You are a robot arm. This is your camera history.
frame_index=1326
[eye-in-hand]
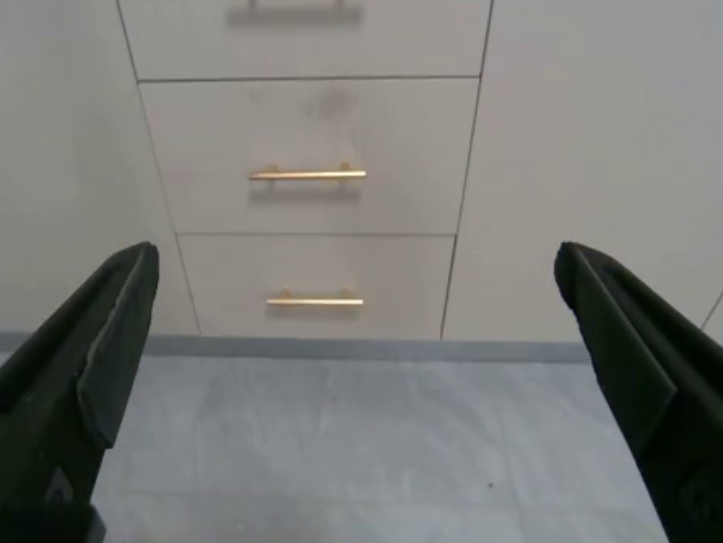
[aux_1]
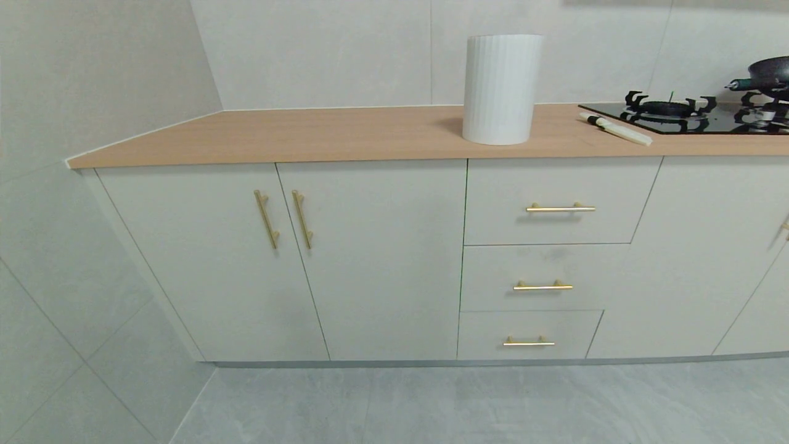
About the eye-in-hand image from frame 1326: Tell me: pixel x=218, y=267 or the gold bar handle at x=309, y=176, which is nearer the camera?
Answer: The gold bar handle at x=309, y=176.
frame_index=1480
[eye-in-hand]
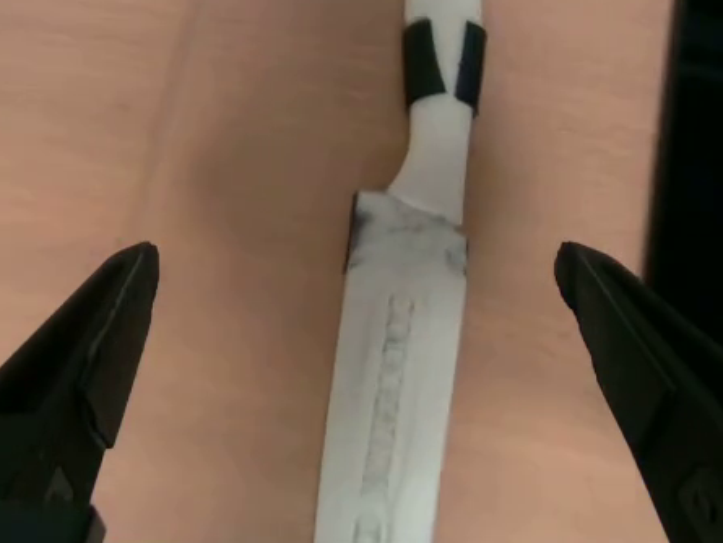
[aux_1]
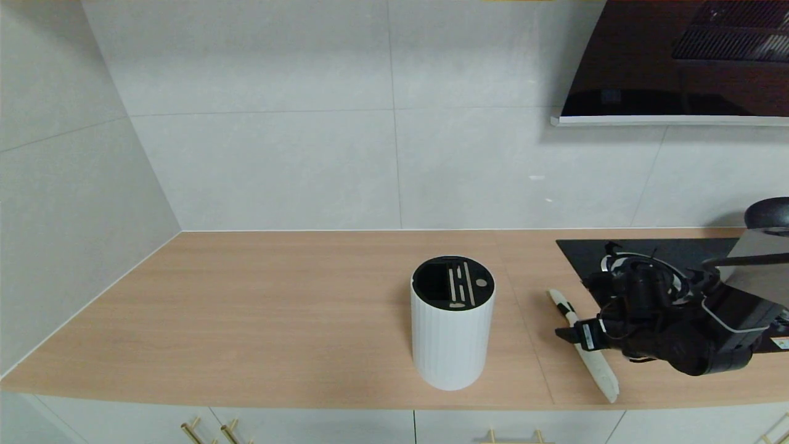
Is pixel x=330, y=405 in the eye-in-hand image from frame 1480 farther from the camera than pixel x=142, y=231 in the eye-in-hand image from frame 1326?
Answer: No.
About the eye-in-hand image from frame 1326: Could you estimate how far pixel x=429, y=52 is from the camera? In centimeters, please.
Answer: 59.3 centimetres.
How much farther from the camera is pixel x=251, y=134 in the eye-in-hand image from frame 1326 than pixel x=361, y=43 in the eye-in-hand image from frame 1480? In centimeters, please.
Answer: 41.6 centimetres.
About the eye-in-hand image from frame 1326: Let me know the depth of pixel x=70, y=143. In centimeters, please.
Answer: 64.7 centimetres.
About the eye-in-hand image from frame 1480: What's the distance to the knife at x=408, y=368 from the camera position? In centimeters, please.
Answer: 19.0 centimetres.
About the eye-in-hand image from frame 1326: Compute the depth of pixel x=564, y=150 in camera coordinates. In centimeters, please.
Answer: 68.4 centimetres.
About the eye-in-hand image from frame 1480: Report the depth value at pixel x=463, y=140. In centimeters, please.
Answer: 20.9 centimetres.
